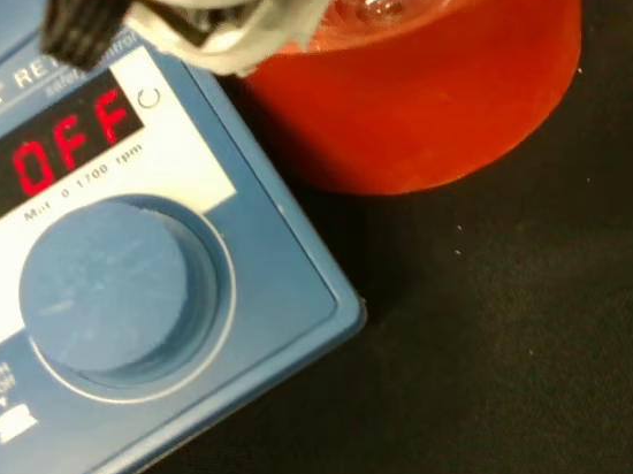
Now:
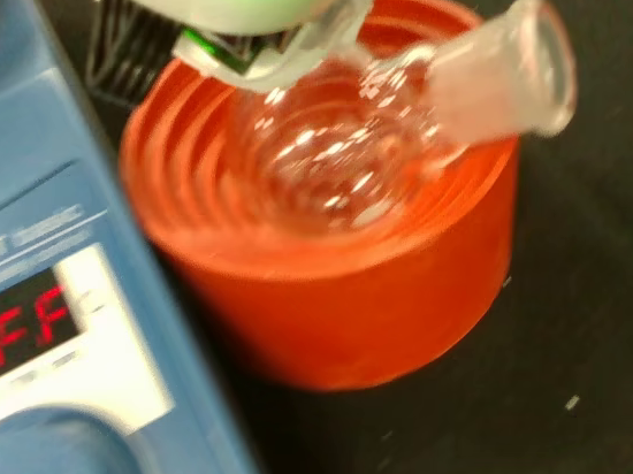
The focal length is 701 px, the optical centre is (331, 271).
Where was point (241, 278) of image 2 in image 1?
[294, 58]
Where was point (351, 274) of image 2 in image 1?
[408, 35]
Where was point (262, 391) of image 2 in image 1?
[330, 205]
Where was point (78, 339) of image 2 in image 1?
[140, 134]
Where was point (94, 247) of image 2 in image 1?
[145, 47]
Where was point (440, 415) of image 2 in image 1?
[514, 204]
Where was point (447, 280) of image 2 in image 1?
[512, 47]
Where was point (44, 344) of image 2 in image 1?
[108, 141]
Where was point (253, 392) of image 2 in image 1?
[321, 207]
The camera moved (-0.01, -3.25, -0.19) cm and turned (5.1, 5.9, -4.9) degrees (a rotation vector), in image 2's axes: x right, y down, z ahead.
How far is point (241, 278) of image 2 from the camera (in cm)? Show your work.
Same point in image 1: (294, 58)
Lens distortion: small
With the camera's turn undone = (294, 58) rotated by (-5.1, -5.9, 4.9) degrees = (238, 117)
Parallax in y = 117 − 278 = -161 px
Pixels from centre = 117 − 271 = -154 px
Depth = (focal length × move down − pixels from centre × move ahead) / parallax = (701 × (-3.25) − (-154) × (-0.19)) / (-161) = (-2278.25 − 29.26) / (-161) = -2307.51 / (-161) = 14.3 cm
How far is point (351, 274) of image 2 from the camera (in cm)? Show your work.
Same point in image 1: (408, 35)
Lens distortion: small
With the camera's turn undone = (408, 35) rotated by (-5.1, -5.9, 4.9) degrees = (351, 108)
Parallax in y = 108 − 274 = -166 px
Pixels from centre = 108 − 271 = -163 px
Depth = (focal length × move down − pixels from centre × move ahead) / parallax = (701 × (-3.25) − (-163) × (-0.19)) / (-166) = (-2278.25 − 30.97) / (-166) = -2309.22 / (-166) = 13.9 cm
